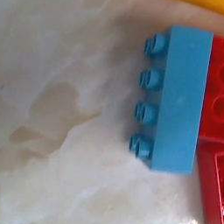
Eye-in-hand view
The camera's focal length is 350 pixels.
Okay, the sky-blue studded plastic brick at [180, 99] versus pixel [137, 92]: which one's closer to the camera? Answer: the sky-blue studded plastic brick at [180, 99]
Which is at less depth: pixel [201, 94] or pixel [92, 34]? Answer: pixel [201, 94]
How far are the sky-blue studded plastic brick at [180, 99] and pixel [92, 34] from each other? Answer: 5.7 centimetres
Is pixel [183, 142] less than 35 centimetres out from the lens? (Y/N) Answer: Y
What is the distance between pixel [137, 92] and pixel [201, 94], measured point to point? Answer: 3.8 centimetres
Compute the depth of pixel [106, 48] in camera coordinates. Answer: 17.4 centimetres
